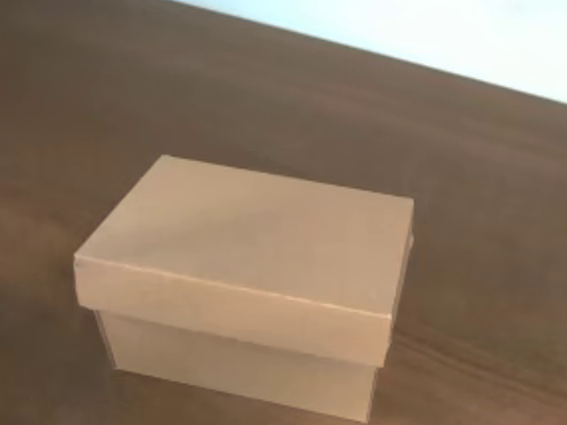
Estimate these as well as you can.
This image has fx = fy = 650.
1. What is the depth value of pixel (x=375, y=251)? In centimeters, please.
41.8 centimeters
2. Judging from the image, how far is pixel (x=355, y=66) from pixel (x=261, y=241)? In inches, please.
17.5 inches
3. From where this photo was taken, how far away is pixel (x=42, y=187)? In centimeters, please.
63.8 centimeters
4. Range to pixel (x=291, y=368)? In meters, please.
0.431 meters
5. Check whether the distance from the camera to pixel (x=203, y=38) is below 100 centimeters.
yes
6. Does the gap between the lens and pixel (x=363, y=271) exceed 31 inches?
no
